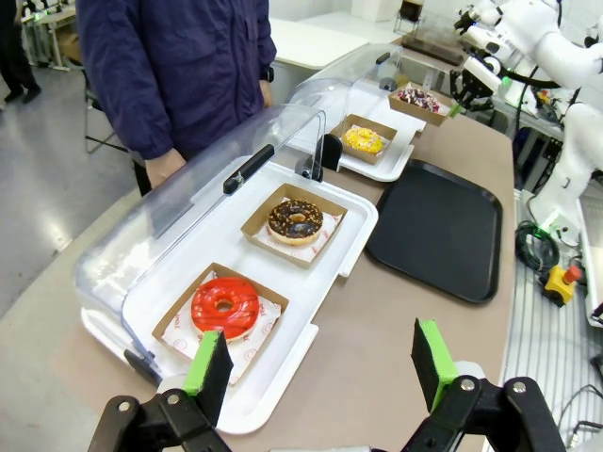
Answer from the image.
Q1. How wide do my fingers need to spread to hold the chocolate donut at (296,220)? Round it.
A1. Around 9 centimeters

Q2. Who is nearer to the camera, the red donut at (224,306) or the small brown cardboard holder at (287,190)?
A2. The red donut

